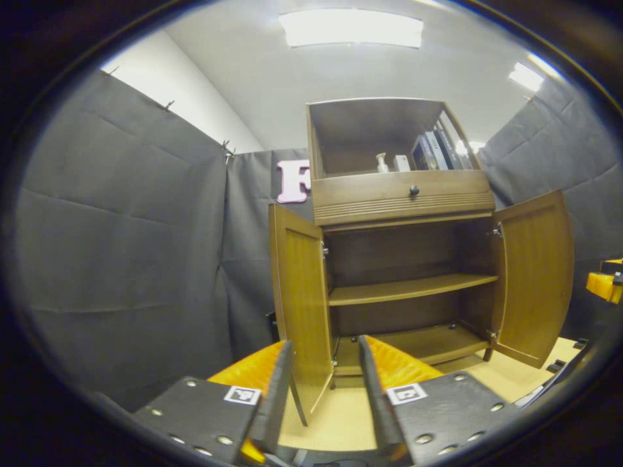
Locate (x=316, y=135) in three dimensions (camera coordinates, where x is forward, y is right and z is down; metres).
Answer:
(0.842, 0.017, -0.503)

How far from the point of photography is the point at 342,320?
0.839 m

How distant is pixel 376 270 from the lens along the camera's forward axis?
851mm

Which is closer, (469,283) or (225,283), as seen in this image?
(469,283)

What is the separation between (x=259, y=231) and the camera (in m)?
1.195

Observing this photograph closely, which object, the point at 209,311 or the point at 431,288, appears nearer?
the point at 431,288

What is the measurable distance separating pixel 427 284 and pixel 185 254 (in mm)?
1068

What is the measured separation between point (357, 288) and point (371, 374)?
0.708 metres

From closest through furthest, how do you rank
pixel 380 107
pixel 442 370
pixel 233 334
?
1. pixel 442 370
2. pixel 380 107
3. pixel 233 334

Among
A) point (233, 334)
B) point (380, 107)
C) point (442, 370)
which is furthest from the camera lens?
point (233, 334)

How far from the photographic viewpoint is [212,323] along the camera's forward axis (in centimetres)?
92.0

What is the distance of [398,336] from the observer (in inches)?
29.48

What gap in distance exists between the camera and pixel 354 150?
3.226 feet

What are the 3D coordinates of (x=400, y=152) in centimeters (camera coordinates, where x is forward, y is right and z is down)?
(92.0, 45.1, -47.6)

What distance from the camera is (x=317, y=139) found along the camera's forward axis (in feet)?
2.769

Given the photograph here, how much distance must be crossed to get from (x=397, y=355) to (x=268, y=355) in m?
0.088

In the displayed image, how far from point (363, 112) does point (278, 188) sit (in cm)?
71.4

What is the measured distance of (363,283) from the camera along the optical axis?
85.4 centimetres

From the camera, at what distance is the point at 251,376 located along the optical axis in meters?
0.090

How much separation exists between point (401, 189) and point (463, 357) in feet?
2.455

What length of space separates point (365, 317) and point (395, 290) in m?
0.300

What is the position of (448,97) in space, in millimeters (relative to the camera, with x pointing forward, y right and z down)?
(1376, 1419, -1660)

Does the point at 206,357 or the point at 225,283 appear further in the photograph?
the point at 225,283
